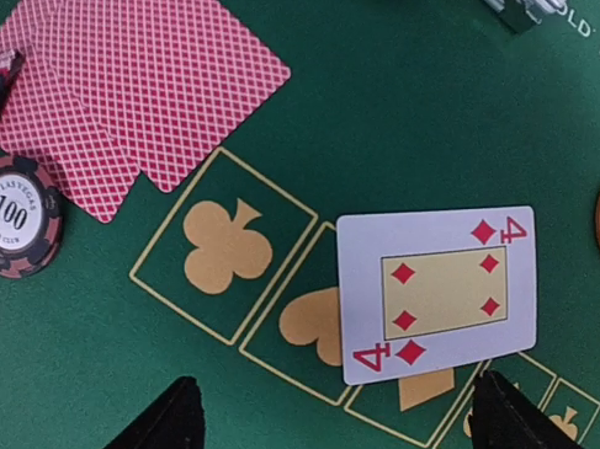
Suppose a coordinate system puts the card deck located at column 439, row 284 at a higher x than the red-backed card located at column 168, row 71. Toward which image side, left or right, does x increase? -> right
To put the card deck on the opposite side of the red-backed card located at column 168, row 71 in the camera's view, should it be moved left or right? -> left
